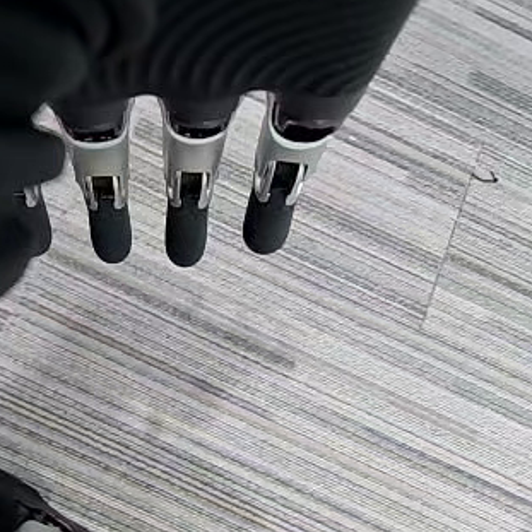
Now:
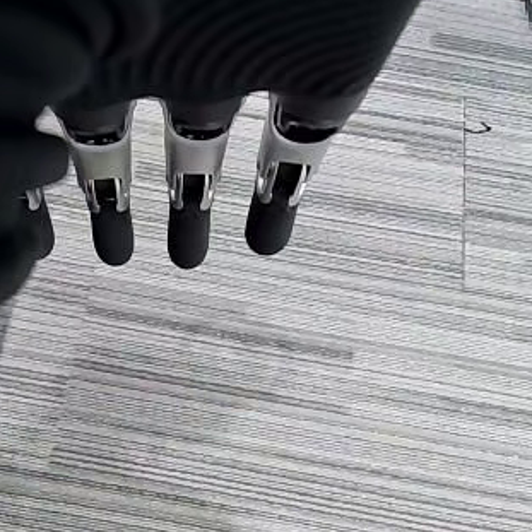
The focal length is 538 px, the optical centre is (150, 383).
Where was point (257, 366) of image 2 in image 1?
[198, 352]
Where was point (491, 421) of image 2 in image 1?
[406, 463]
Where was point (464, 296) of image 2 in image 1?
[418, 337]
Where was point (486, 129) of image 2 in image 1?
[493, 179]
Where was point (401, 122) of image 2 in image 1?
[412, 150]
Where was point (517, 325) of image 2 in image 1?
[460, 379]
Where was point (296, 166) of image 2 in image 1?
on the gripper
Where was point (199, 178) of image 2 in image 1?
on the gripper
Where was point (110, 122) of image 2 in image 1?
on the gripper
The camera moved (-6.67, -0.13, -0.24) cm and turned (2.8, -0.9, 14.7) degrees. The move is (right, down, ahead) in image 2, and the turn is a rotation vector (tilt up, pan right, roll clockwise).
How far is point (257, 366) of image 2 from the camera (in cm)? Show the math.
In image 1: (198, 352)
Lens distortion: small
With the camera's turn undone = (198, 352) rotated by (-2.8, 0.9, -14.7) degrees = (200, 366)
Parallax in x = 200 − 257 = -57 px
Pixels from centre = 200 − 150 = 50 px
Depth = (focal length × move right − pixels from centre × move ahead) ÷ parallax = (538 × (-6.67) − 50 × (-0.24)) ÷ (-57) = (-3588.46 − (-12)) ÷ (-57) = -3576.46 ÷ (-57) = 62.7 cm
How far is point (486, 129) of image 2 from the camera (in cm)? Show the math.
In image 1: (493, 179)
Lens distortion: small
With the camera's turn undone = (493, 179) rotated by (-2.8, 0.9, -14.7) degrees = (438, 127)
Parallax in x = 438 − 486 = -48 px
Pixels from centre = 438 − 150 = 288 px
Depth = (focal length × move right − pixels from centre × move ahead) ÷ parallax = (538 × (-6.67) − 288 × (-0.24)) ÷ (-48) = (-3588.46 − (-69.12)) ÷ (-48) = -3519.34 ÷ (-48) = 73.3 cm
